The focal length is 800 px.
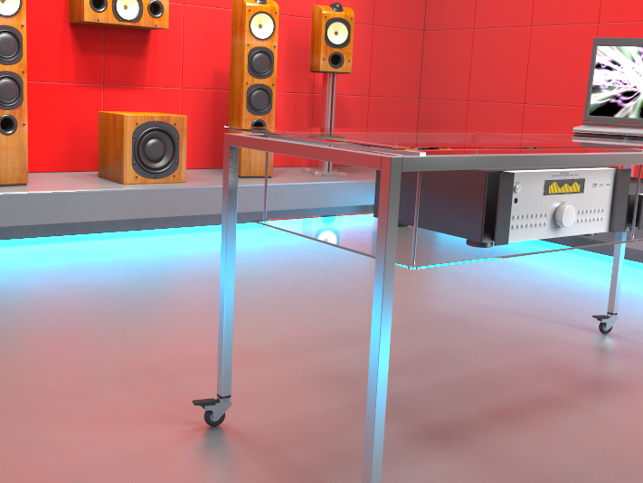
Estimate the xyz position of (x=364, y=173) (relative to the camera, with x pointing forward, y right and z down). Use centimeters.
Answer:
(531, 29, -45)

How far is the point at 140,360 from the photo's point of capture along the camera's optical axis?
2.27 m

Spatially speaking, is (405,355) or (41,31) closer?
(405,355)

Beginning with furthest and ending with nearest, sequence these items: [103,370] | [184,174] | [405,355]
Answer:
1. [184,174]
2. [405,355]
3. [103,370]

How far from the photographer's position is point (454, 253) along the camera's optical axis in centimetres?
155

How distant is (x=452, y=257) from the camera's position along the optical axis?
1.51 m

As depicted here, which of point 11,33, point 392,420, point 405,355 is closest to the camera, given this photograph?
point 392,420

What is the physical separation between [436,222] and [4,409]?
3.62ft

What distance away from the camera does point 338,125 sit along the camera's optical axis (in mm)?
5662

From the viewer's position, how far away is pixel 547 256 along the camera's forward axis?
4095mm

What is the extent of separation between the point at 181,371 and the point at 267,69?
9.04 ft

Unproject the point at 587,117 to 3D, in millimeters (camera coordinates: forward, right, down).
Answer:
(2435, 805, -377)

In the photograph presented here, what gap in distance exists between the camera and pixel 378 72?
5796 millimetres

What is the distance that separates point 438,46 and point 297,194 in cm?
201

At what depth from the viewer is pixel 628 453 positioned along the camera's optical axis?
184cm

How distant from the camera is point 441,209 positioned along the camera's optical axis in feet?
5.47

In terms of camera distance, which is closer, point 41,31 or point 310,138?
point 310,138

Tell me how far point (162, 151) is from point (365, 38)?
6.86 feet

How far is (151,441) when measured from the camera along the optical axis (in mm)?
1764

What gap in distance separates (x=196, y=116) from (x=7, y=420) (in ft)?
11.0

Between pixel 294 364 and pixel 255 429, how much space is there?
18.2 inches

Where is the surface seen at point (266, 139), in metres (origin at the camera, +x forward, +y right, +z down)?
(1.62, -0.11, -0.21)
